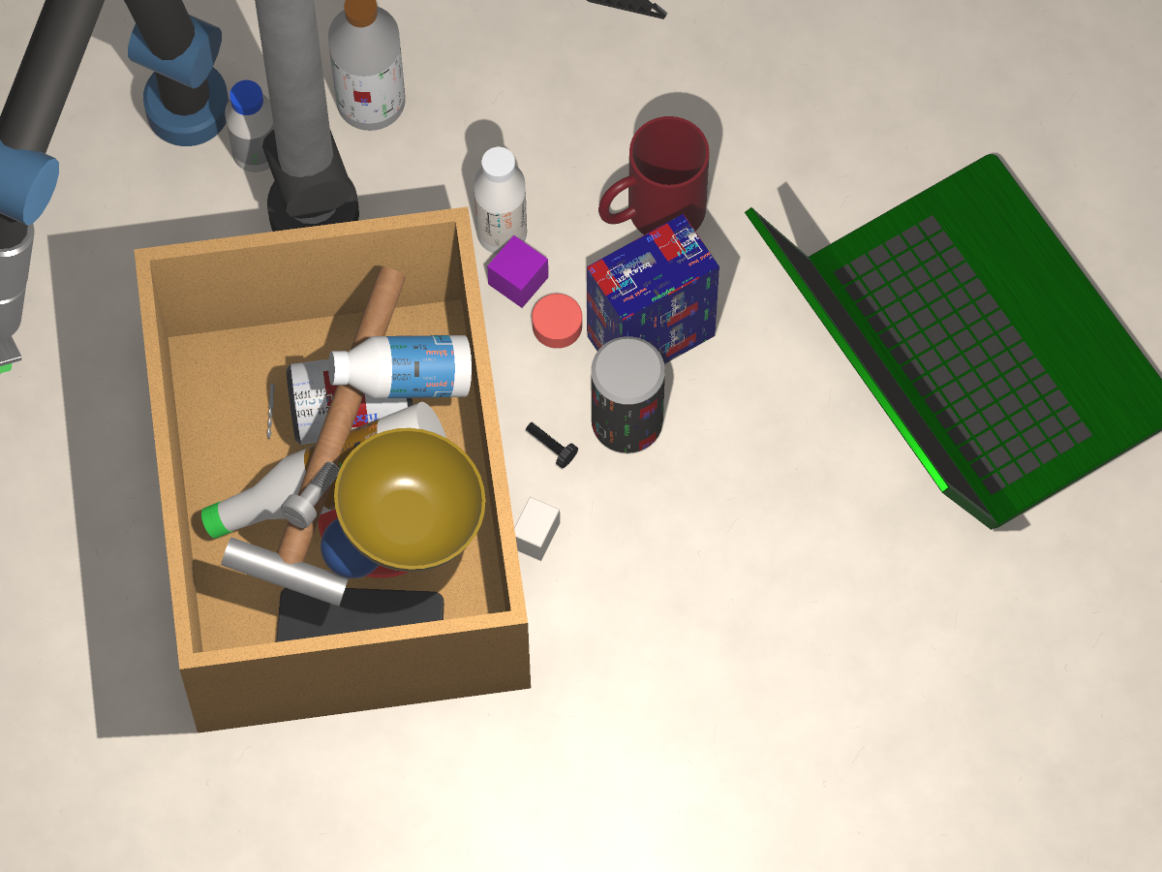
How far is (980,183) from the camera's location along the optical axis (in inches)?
150.78

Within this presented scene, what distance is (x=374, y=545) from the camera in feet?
11.69

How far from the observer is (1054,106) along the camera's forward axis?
3875mm

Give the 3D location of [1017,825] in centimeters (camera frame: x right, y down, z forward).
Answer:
(38.5, 34.3, 359.9)

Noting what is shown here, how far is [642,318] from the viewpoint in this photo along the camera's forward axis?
3645mm

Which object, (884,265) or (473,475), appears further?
(884,265)

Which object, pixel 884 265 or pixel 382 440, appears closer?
pixel 382 440

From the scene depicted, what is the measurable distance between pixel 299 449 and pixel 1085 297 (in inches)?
29.19

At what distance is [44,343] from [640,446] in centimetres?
56.4

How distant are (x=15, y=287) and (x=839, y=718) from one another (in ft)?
2.70

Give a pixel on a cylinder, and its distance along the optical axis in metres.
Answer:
(557,321), 3.765 metres

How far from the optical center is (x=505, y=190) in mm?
3709

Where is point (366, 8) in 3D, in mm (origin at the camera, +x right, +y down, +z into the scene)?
(-195, -389, 3710)

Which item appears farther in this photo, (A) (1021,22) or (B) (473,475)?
(A) (1021,22)

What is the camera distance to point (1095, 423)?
3.73 m

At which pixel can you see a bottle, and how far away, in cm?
[248,125], 377.0 cm

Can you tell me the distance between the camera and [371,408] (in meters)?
3.68

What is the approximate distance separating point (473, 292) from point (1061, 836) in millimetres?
707

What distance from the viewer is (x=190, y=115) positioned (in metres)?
3.83
